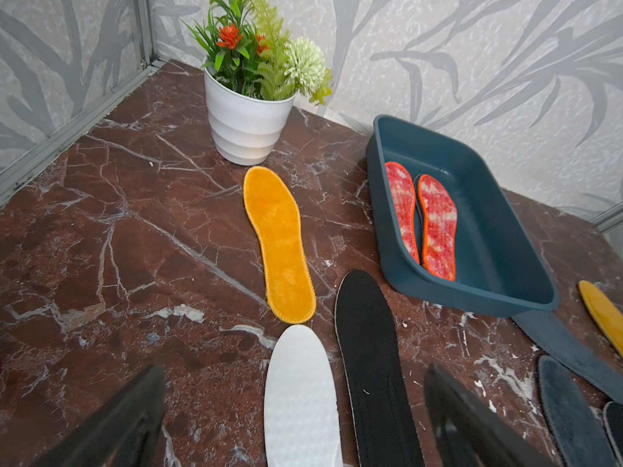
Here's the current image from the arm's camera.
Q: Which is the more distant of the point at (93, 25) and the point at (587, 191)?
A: The point at (587, 191).
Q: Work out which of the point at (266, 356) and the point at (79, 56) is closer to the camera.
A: The point at (266, 356).
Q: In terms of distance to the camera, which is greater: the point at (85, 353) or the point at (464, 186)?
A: The point at (464, 186).
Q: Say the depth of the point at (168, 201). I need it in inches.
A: 12.9 inches.
